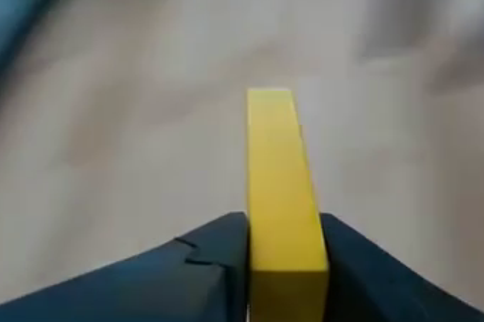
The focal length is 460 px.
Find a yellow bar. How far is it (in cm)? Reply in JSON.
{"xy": [286, 281], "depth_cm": 8.7}
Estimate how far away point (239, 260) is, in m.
0.08
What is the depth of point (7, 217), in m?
0.30
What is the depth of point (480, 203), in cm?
26.1
